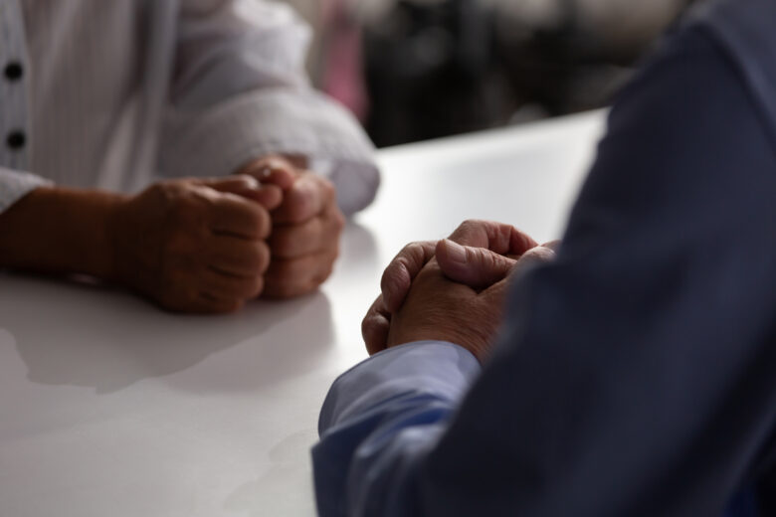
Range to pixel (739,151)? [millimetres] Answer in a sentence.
Pixel (739,151) lies at roughly 623 mm from the camera.
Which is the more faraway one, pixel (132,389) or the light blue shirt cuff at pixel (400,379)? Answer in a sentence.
In this photo, of pixel (132,389) and the light blue shirt cuff at pixel (400,379), the more distant one is pixel (132,389).
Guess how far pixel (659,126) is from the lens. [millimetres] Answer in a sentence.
The distance from the camera to pixel (659,126) is 629 mm.
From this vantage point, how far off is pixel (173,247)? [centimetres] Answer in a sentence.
Pixel (173,247) sits 107.6 cm from the camera.
